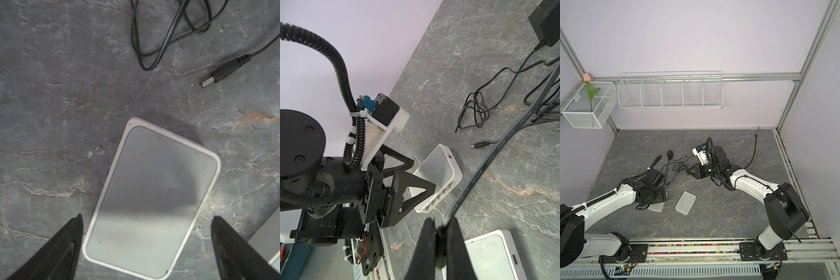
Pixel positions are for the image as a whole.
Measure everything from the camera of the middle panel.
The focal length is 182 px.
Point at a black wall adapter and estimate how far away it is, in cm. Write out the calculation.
Location: (548, 21)
Opposite edges: (541, 0), (558, 40)
Apparent size = √((558 − 541)² + (40 − 0)²) = 43 px
Actual size ≈ 5.6 cm
Depth = focal length × actual size ÷ apparent size = 182 × 5.6 ÷ 43 = 23.7 cm
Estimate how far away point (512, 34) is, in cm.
32.2
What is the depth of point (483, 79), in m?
0.336
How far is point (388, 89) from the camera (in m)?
0.663
